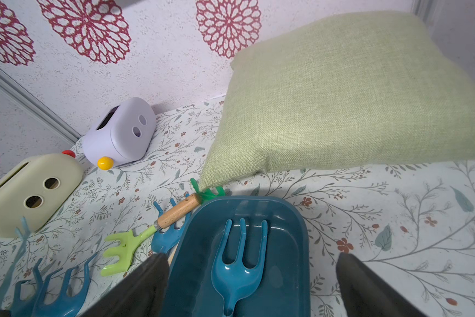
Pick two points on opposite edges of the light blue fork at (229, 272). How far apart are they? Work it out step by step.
Actual size ≈ 6.9 cm
Endpoints: (211, 270), (261, 276)
Size in pixels = √((261 - 211)² + (276 - 270)²) = 50 px
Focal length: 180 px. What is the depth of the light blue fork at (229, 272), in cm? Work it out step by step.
Depth = focal length · actual size / size in pixels = 180 · 6.9 / 50 = 24.8 cm
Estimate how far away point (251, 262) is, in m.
0.26
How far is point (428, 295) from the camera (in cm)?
19.4
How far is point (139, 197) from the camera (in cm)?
41.8
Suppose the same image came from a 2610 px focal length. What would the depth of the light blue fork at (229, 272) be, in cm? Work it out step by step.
Depth = focal length · actual size / size in pixels = 2610 · 6.9 / 50 = 360.2 cm
